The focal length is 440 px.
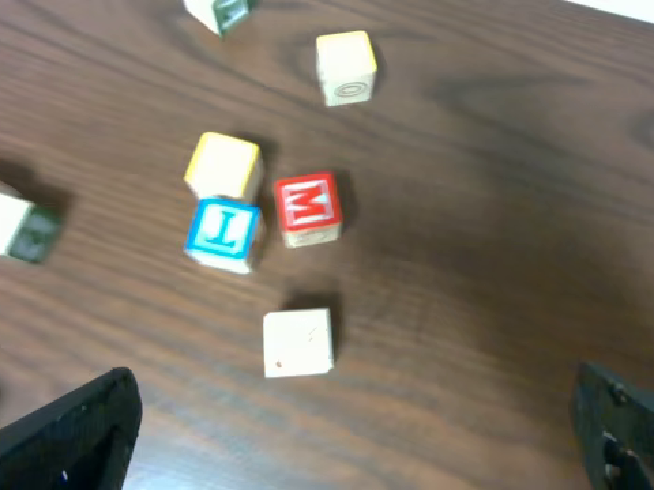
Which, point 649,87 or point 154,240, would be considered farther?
point 649,87

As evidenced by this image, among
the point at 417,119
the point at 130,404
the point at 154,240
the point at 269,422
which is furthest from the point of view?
the point at 417,119

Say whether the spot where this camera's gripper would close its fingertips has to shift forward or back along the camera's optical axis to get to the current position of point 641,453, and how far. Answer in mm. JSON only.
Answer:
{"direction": "back", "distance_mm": 24}

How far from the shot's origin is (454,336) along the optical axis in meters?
0.245

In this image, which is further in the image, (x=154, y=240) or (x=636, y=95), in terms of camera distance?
(x=636, y=95)

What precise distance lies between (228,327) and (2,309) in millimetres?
123

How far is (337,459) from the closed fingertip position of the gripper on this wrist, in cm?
15.3

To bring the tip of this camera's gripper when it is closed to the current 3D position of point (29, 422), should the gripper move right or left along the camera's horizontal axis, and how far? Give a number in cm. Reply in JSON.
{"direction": "left", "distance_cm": 5.1}

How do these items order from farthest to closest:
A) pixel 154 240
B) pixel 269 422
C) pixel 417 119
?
1. pixel 417 119
2. pixel 154 240
3. pixel 269 422

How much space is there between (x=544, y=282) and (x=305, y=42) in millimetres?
217

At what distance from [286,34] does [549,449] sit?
0.299 m

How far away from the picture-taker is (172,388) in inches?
9.31

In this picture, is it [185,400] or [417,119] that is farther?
[417,119]

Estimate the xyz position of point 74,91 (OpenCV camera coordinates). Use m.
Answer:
(-0.160, -0.097, 0.284)

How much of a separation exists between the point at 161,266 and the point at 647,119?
12.83 inches

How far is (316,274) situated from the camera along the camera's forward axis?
0.254 m

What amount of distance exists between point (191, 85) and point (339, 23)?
10.9 centimetres

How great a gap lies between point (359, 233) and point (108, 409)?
18.9cm

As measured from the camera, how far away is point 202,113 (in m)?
0.281

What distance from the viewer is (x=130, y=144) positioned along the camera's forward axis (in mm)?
275

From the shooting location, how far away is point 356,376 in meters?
0.239

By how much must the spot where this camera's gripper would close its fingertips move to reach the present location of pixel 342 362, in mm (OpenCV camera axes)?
(5, 30, 146)

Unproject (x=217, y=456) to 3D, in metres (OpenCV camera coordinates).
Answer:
(-0.056, 0.108, 0.228)

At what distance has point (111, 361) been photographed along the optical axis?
240mm

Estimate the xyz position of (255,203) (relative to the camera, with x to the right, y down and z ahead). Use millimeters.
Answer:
(-42, -25, 265)

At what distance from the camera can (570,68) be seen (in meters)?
0.295

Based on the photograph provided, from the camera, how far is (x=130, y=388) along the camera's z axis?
95mm
